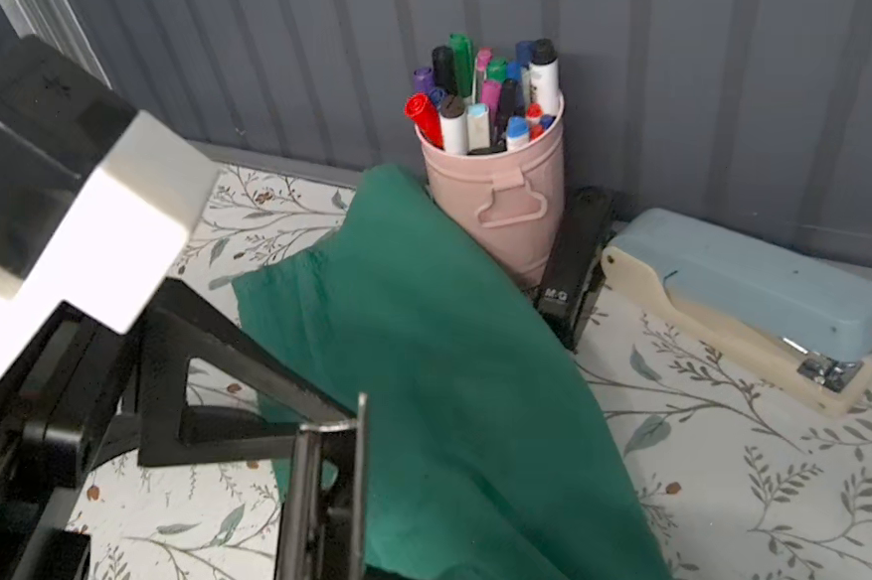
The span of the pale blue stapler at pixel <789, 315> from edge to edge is 2.5 in.
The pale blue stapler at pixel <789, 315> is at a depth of 13.7 in.
